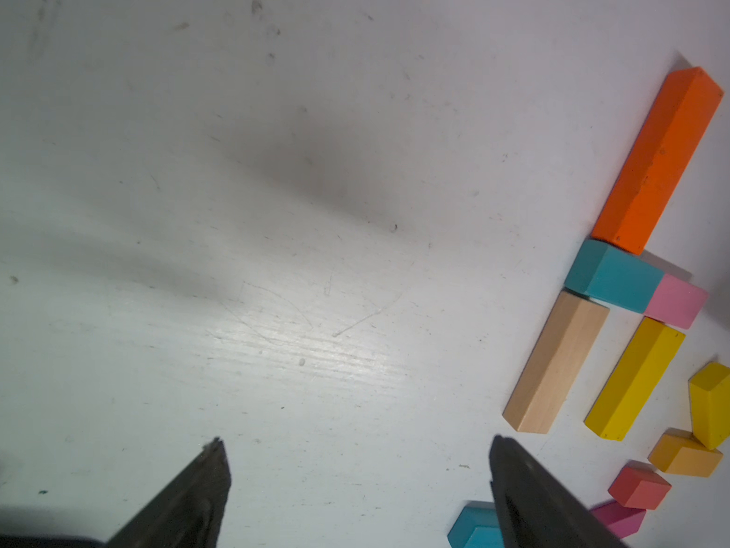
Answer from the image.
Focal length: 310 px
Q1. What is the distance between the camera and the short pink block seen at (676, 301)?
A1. 0.214 meters.

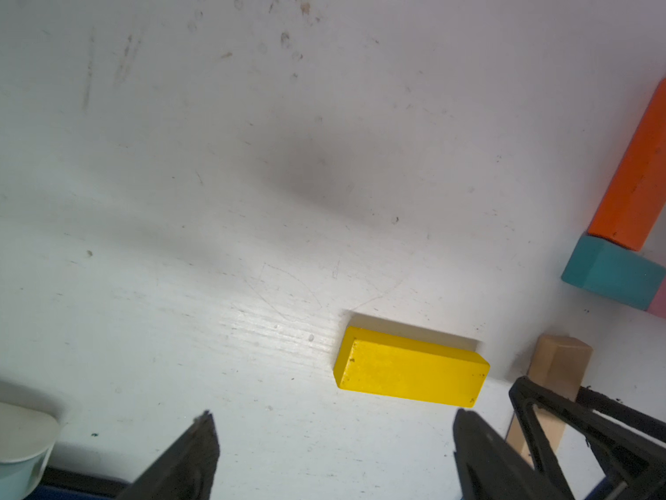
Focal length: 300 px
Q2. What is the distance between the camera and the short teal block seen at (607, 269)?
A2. 0.177 meters.

